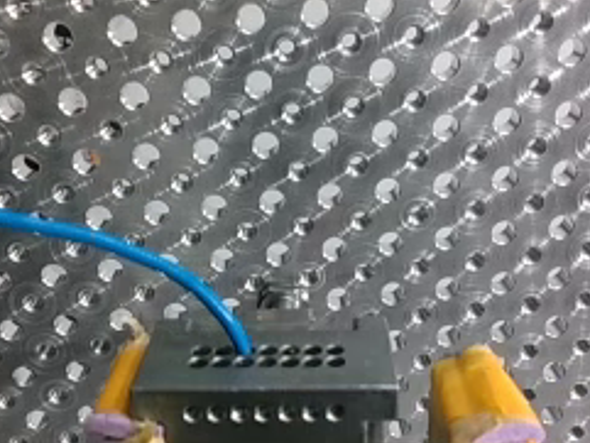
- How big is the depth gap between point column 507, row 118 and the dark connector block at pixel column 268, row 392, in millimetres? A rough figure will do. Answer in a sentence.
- Compared with the dark connector block at pixel column 268, row 392, point column 507, row 118 is farther from the lens by 119 millimeters.
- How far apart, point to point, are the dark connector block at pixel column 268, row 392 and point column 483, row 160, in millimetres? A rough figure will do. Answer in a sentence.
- The vector from the dark connector block at pixel column 268, row 392 to point column 483, row 160 has a length of 150 millimeters.
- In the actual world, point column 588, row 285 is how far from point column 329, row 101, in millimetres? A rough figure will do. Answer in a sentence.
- The estimated distance from point column 329, row 101 to point column 588, row 285 is 117 millimeters.
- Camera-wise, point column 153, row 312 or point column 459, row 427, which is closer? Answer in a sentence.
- Checking point column 153, row 312 against point column 459, row 427, the one with less depth is point column 459, row 427.
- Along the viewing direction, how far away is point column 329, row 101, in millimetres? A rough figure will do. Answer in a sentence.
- The estimated depth of point column 329, row 101 from the camera is 242 millimeters.
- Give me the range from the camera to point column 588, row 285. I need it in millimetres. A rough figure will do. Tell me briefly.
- Point column 588, row 285 is at a depth of 267 millimeters.
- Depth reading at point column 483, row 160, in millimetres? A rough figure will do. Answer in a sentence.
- Along the camera's viewing axis, point column 483, row 160 is 250 millimeters out.
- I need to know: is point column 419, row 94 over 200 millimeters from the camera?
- yes
